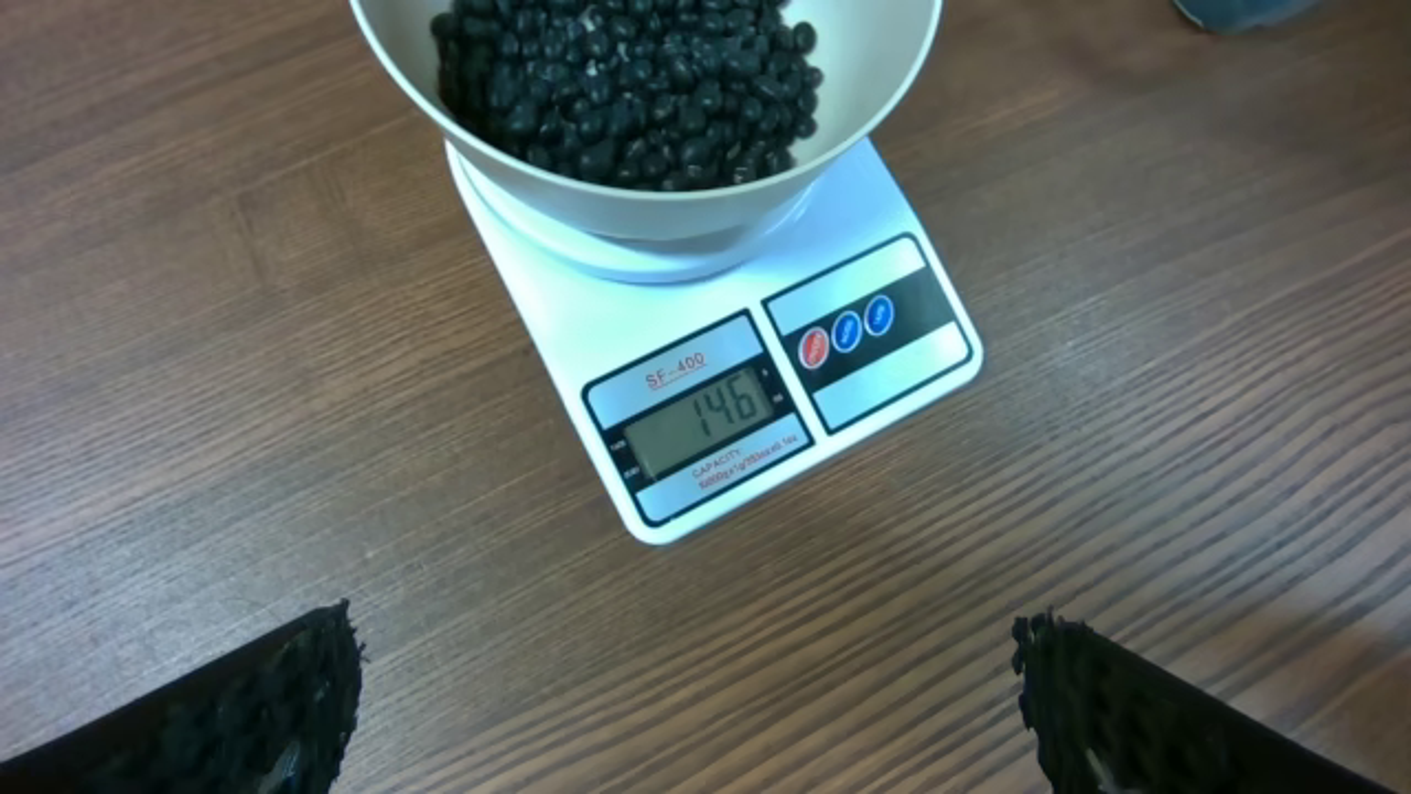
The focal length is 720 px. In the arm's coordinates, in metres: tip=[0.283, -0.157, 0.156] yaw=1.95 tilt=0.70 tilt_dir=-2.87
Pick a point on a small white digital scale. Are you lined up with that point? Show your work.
Small white digital scale: pixel (733, 373)
Where the gripper would land if lowered vertically: (664, 600)
Offset right in the image ~ 0.023 m
Offset up in the image ~ 0.079 m
Image right, in the arm's axes = (cos(yaw), sin(yaw)) = (cos(1.95), sin(1.95)) = (-0.370, 0.929)
Image up, in the arm's axes = (-sin(yaw), cos(yaw)) = (-0.929, -0.370)
Move = offset right * image right + offset up * image up = 0.023 * (-0.370, 0.929) + 0.079 * (-0.929, -0.370) = (-0.082, -0.008) m
New position = tip + move = (0.283, -0.157) + (-0.082, -0.008) = (0.201, -0.165) m
Length of the move = sqrt((-0.082)**2 + (-0.008)**2) = 0.082 m
Lined up (within 0.02 m)? 0.082 >= 0.02, so no
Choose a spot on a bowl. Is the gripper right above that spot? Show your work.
Bowl: pixel (874, 34)
Where the gripper would land if lowered vertically: (664, 600)
Offset right in the image ~ 0.063 m
Offset up in the image ~ 0.182 m
Image right, in the arm's axes = (cos(yaw), sin(yaw)) = (cos(1.95), sin(1.95)) = (-0.370, 0.929)
Image up, in the arm's axes = (-sin(yaw), cos(yaw)) = (-0.929, -0.370)
Move = offset right * image right + offset up * image up = 0.063 * (-0.370, 0.929) + 0.182 * (-0.929, -0.370) = (-0.192, -0.009) m
New position = tip + move = (0.283, -0.157) + (-0.192, -0.009) = (0.091, -0.166) m
Length of the move = sqrt((-0.192)**2 + (-0.009)**2) = 0.192 m
Lined up (within 0.02 m)? 0.192 >= 0.02, so no
